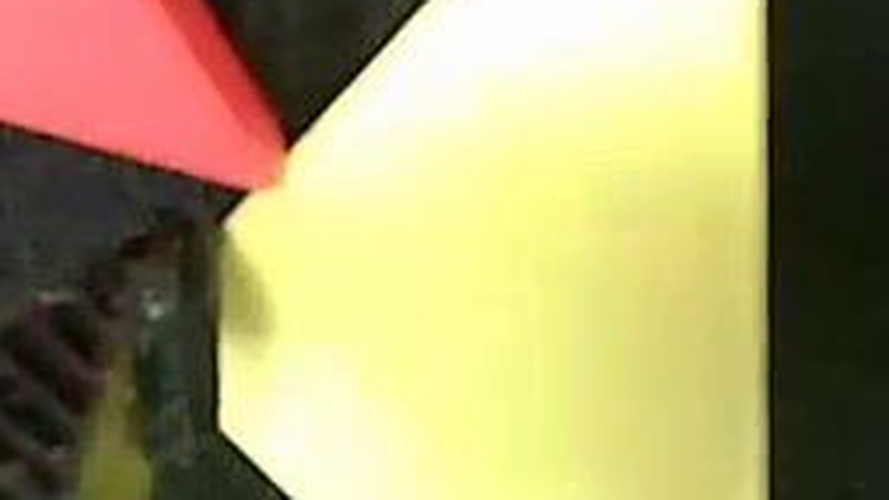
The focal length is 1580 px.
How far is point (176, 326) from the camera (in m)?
0.12
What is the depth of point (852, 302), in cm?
12.8
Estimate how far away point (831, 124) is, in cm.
12.0
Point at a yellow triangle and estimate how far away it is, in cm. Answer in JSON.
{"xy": [495, 326], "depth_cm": 12.9}
